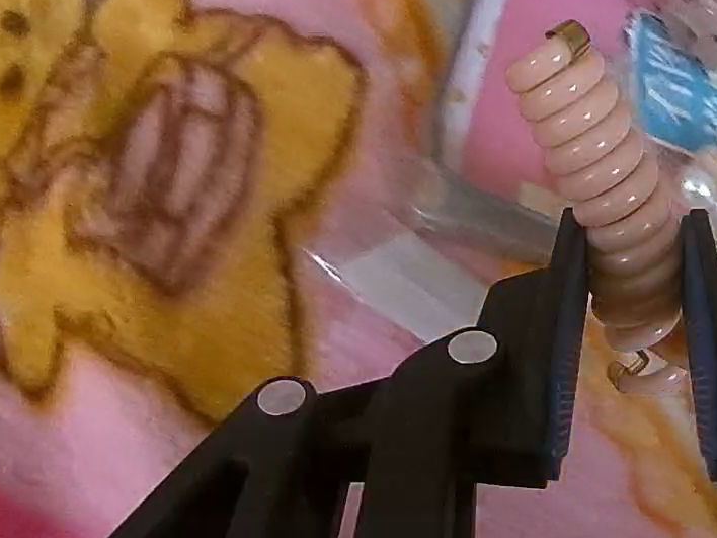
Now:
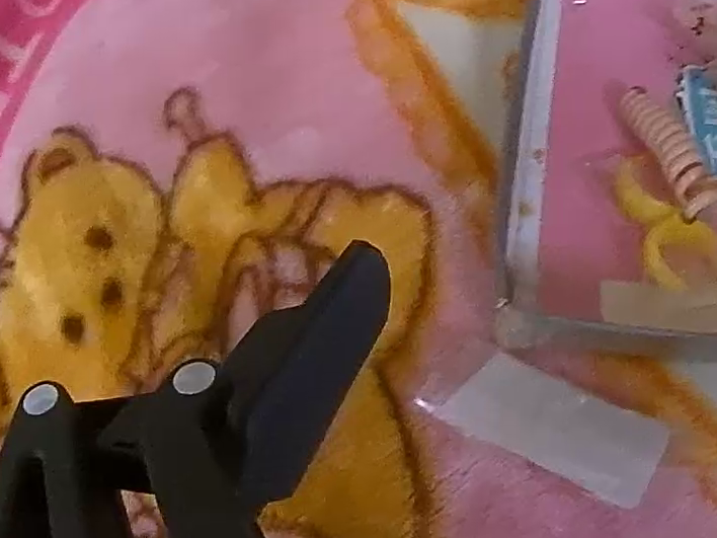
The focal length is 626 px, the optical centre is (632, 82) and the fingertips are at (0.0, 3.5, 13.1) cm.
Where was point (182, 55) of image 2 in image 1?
out of view
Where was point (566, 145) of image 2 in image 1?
[511, 46]
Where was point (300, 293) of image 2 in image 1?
[211, 122]
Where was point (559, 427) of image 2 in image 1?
[454, 317]
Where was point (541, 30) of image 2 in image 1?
out of view
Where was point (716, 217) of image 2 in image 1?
[643, 150]
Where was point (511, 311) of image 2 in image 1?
[429, 188]
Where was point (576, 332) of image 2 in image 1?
[491, 224]
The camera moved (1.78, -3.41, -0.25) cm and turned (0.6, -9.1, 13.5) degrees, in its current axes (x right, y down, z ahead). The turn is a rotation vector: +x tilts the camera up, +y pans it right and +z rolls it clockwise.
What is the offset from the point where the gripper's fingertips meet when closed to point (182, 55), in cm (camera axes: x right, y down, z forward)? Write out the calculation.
Match in image 1: out of view, so can't triangulate
Depth ≈ 25.4 cm
Right of the camera ≈ -22.5 cm
Down from the camera ≈ -1.4 cm
From the fingertips = (right, down, depth) - fingertips = (-22.5, -1.4, 25.4) - (0.0, 3.5, 13.1) = (-22.5, -4.9, 12.3) cm
Between the fingers? no
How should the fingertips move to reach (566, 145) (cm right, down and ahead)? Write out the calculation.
Match in image 1: (511, 46)
Lens distortion: small
With the camera's turn undone = (511, 46) rotated by (-0.6, 9.1, -13.5) degrees = (607, 70)
Disparity in y = 70 - 145 = -75 px
Pixels from centre = 70 - 82 = -12 px
Depth = (focal length × move down - pixels from centre × move ahead) / disparity = (626 × (-3.41) - (-12) × (-0.25)) / (-75) = (-2134.66 - 3) / (-75) = -2137.66 / (-75) = 28.5 cm
Right of the camera = (x - centre x) × depth / focal length = (566 - 632) × 28.5 / 626 = -3.0 cm
Down from the camera = (y - centre y) × depth / focal length = (145 - 82) × 28.5 / 626 = 2.9 cm
From the fingertips = (right, down, depth) - fingertips = (-3.0, 2.9, 28.5) - (0.0, 3.5, 13.1) = (-3.0, -0.6, 15.4) cm
Between the fingers? no
